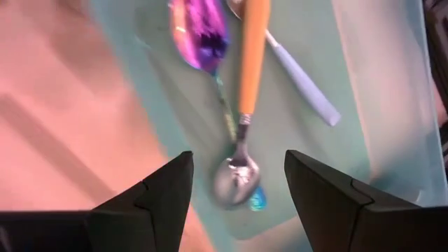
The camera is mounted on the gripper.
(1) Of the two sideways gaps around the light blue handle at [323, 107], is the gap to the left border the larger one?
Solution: yes
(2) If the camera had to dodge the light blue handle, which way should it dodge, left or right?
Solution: left
